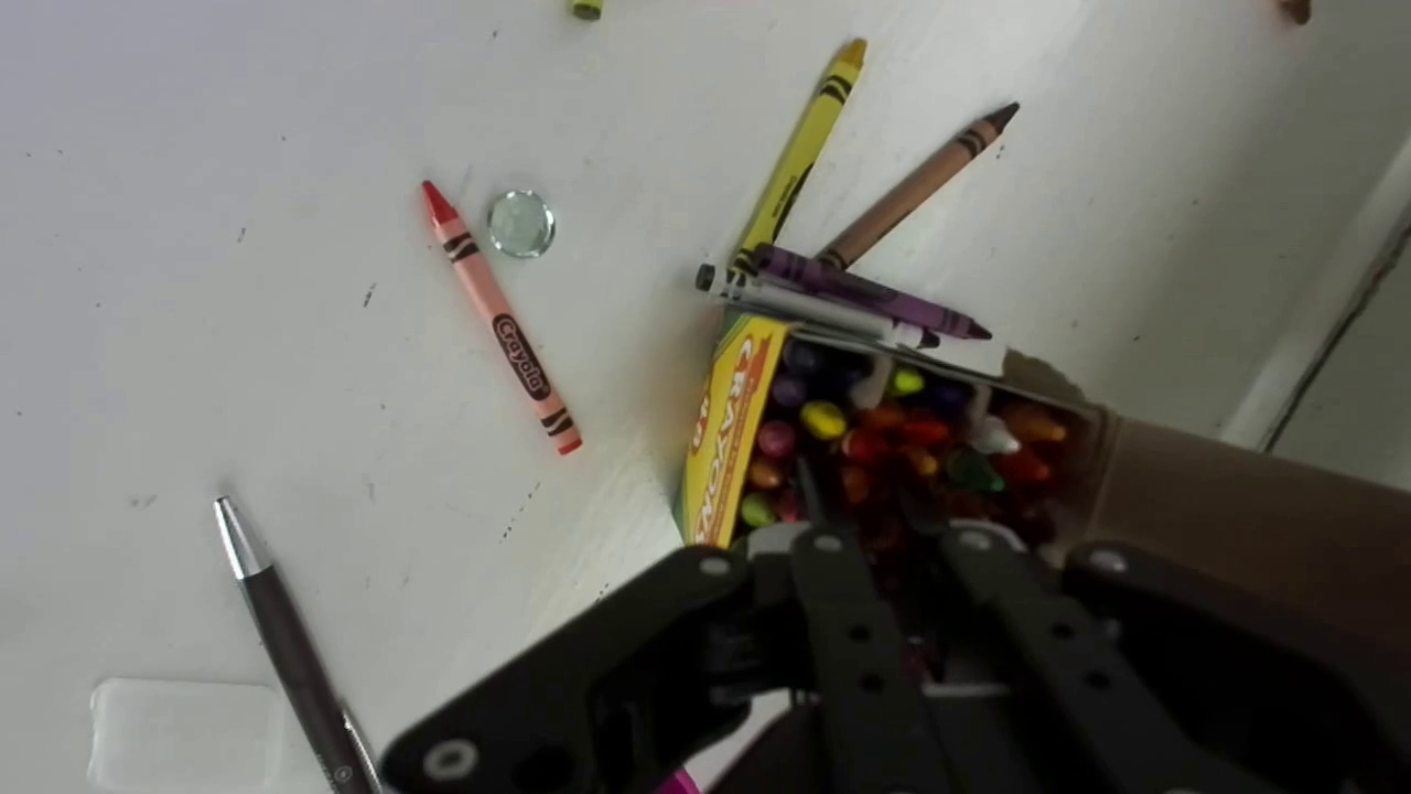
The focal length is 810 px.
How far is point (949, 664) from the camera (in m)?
0.115
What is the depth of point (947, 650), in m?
0.119
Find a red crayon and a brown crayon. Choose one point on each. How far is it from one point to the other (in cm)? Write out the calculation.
Red crayon: at (499, 321), depth ≈ 24.5 cm
Brown crayon: at (919, 191), depth ≈ 26.0 cm
Offset in the image plane ≈ 13.8 cm
Depth offset = 26.0 - 24.5 = 1.5 cm
Straight-line distance = √(offset in the image plane² + depth offset²) = √(13.8² + 1.5²) = 13.9 cm
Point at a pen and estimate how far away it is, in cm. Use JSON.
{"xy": [291, 641], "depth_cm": 25.2}
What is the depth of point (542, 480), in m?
0.262
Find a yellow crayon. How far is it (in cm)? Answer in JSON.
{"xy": [797, 167], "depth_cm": 25.1}
